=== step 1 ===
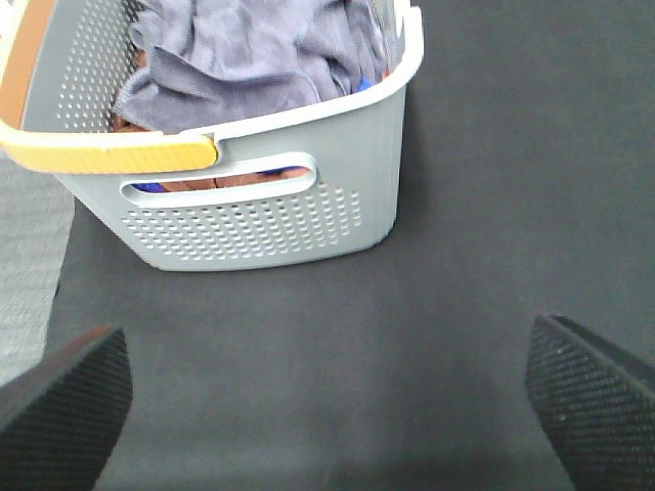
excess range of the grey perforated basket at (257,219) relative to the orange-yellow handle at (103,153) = 3.3in
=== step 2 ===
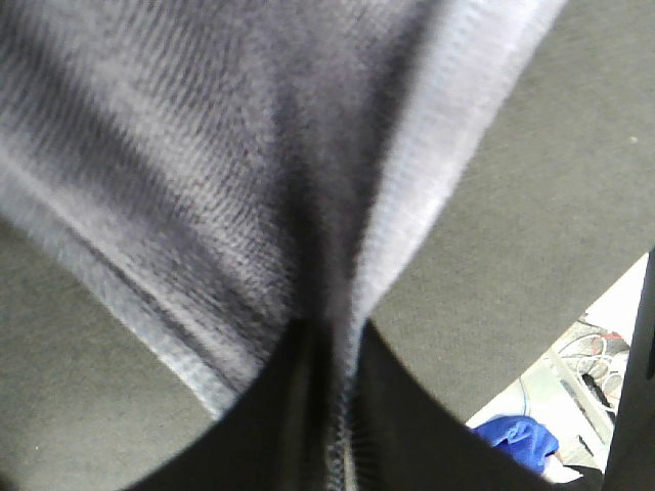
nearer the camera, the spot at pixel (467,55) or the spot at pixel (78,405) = The spot at pixel (467,55)
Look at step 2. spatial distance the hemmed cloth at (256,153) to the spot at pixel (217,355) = 1.9in
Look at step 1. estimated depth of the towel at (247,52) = 19.0in
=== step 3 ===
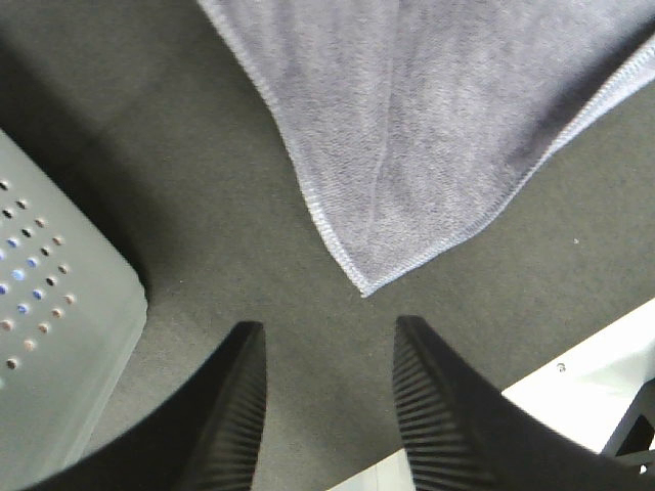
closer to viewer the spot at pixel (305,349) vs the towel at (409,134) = The towel at (409,134)
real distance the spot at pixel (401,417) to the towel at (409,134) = 5.9in
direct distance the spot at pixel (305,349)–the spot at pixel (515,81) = 7.1in
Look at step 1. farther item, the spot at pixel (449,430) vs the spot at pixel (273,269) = The spot at pixel (273,269)
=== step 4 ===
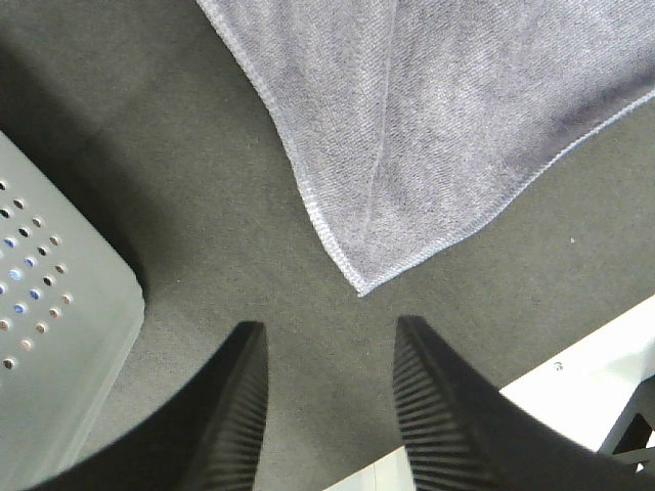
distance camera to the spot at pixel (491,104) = 9.0in
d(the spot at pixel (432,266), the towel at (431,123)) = 3.1in
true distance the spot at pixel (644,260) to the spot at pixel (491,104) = 4.6in
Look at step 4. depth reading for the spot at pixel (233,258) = 10.7in
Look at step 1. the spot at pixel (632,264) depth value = 15.7in
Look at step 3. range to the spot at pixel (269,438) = 12.7in
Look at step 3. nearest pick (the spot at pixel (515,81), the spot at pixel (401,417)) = The spot at pixel (401,417)
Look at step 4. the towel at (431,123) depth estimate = 9.2in
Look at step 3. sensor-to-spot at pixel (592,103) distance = 8.6in
